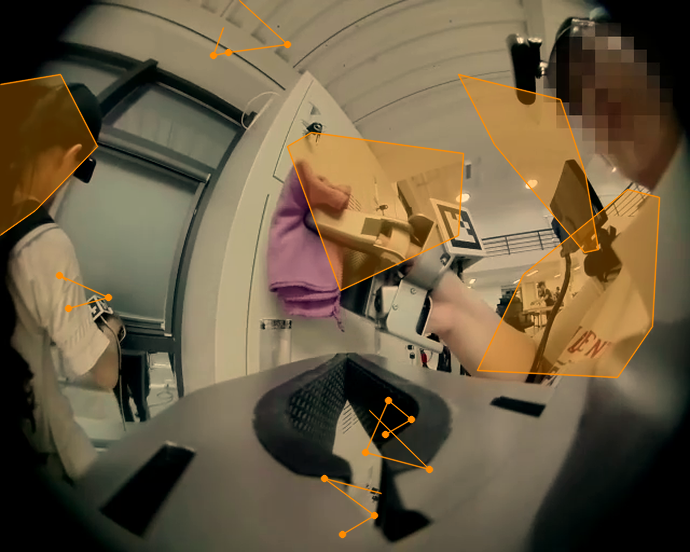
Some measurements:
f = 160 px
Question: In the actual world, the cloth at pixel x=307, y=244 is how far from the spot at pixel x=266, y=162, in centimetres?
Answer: 13.9

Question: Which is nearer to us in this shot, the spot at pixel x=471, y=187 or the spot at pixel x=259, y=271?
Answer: spot at pixel x=259, y=271

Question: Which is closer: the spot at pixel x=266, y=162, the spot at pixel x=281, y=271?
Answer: spot at pixel x=281, y=271

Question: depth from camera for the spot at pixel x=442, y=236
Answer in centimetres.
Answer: 13.6

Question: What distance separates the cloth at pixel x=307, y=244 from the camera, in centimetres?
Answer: 15.5

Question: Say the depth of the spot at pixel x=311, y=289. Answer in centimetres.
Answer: 15.1

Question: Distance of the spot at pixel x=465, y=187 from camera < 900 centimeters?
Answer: Yes.

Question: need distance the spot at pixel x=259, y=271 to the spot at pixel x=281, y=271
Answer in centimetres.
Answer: 4.1

